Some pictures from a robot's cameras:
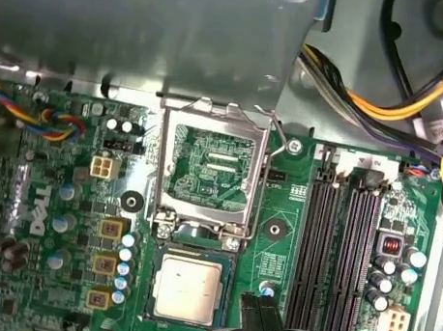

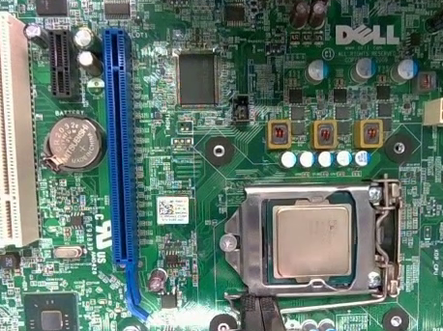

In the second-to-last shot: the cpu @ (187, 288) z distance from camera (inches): 7.5
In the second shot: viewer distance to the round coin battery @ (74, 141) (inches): 6.0
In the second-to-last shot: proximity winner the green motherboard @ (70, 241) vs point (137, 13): point (137, 13)
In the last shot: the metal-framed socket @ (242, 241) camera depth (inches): 6.2
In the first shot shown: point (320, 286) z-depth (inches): 7.4
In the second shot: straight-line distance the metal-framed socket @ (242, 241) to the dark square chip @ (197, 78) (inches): 2.7
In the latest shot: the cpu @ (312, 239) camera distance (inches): 6.0
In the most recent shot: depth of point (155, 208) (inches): 6.3
